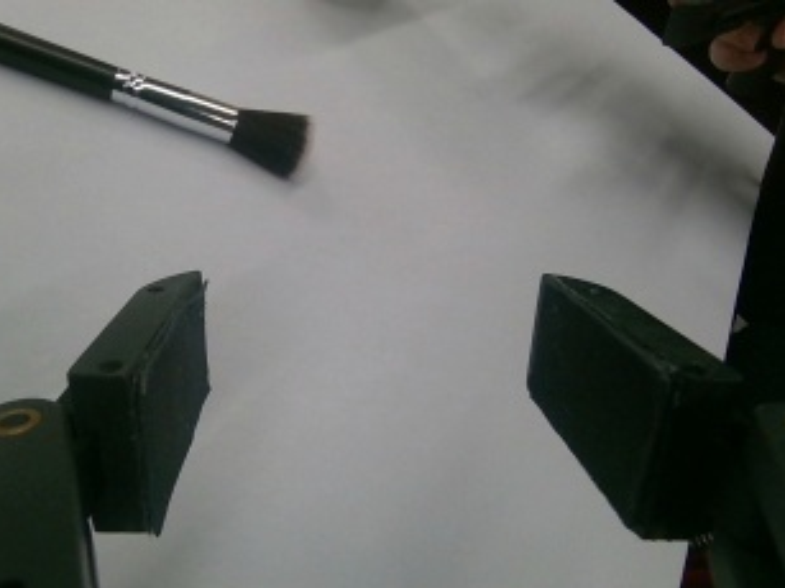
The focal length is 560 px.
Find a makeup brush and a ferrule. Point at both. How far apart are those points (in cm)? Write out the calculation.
Makeup brush: at (264, 134), depth ≈ 21.5 cm
Ferrule: at (200, 113), depth ≈ 21.1 cm
Gap across the image ≈ 2.5 cm
Depth gap = 21.5 - 21.1 = 0.4 cm
Straight-line distance = sqrt(gap across the image^2 + depth gap^2) = sqrt(2.5^2 + 0.4^2) = 2.5 cm
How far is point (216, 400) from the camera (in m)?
0.168
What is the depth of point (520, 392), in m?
0.220
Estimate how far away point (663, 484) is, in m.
0.073
